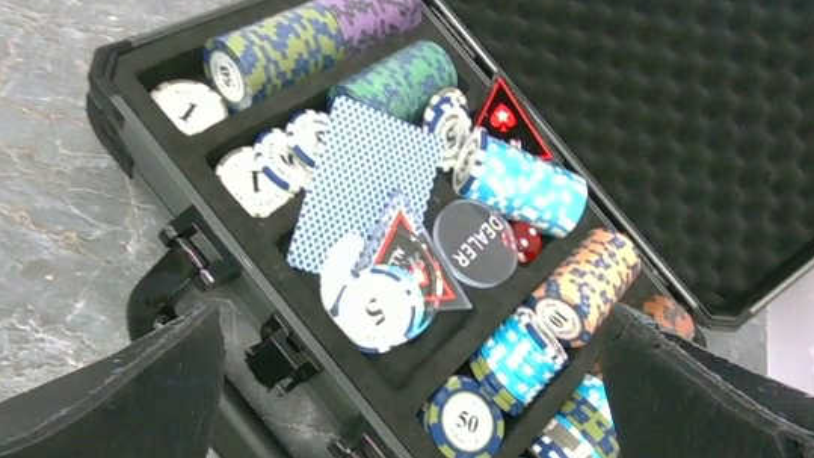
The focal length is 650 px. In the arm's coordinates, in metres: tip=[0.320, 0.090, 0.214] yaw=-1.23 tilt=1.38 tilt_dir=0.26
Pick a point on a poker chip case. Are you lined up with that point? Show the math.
Poker chip case: at (730, 89)
Going straight down, the gripper lands at: (252, 446)
Error right in the picture ≈ 0.265 m
Error up in the picture ≈ 0.230 m
Picture right, in the arm's axes = (cos(yaw), sin(yaw)) = (cos(-1.23), sin(-1.23)) = (0.334, -0.942)
Picture up, in the arm's axes = (-sin(yaw), cos(yaw)) = (0.942, 0.334)
Move = error right × picture right + error up × picture up = 0.265 × (0.334, -0.942) + 0.230 × (0.942, 0.334) = (0.305, -0.173) m
Target = tip + move = (0.320, 0.090) + (0.305, -0.173) = (0.625, -0.083) m
Distance to move = √(0.305² + (-0.173)²) = 0.351 m
Lined up (within 0.02 m)? 0.351 ≥ 0.02, so no
